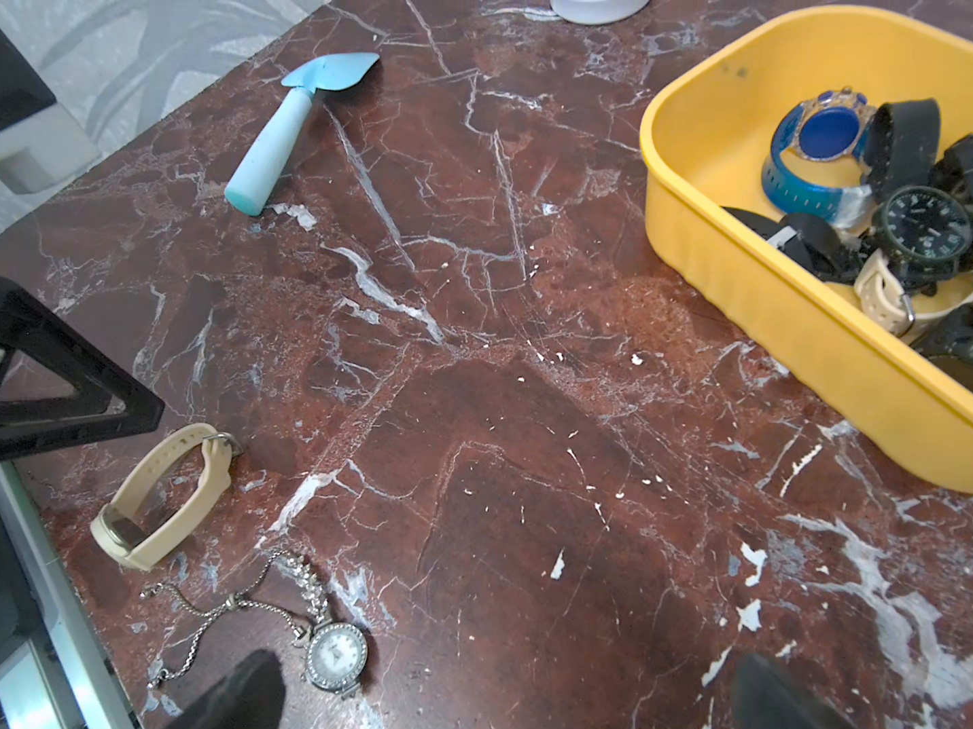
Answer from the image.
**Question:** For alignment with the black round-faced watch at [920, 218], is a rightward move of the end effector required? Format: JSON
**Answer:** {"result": true}

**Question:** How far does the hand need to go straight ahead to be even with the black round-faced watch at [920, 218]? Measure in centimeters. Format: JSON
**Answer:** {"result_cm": 17.2}

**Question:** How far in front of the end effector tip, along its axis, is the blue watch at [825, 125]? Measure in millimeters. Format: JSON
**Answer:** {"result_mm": 252}

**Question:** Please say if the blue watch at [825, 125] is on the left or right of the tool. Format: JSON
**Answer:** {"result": "right"}

